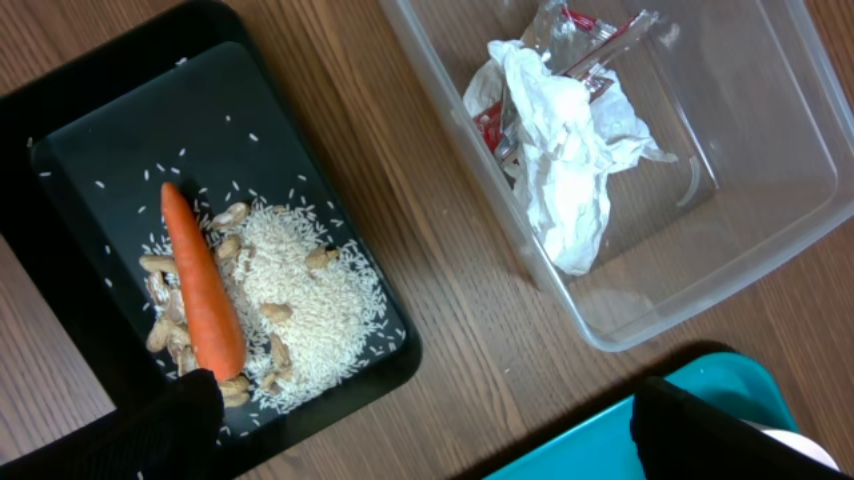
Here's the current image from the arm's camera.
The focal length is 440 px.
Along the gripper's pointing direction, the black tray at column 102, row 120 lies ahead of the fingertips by 8.9 inches.
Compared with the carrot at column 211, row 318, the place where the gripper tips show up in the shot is lower.
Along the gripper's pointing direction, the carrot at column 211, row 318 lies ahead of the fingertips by 6.3 inches.
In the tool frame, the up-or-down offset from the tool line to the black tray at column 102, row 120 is 0.7 inches up.
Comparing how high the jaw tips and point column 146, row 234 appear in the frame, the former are lower.
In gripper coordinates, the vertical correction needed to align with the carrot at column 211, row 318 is 3.8 inches down.
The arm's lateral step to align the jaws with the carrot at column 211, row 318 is 5.6 inches left.
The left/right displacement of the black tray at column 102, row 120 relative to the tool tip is 8.7 inches left.
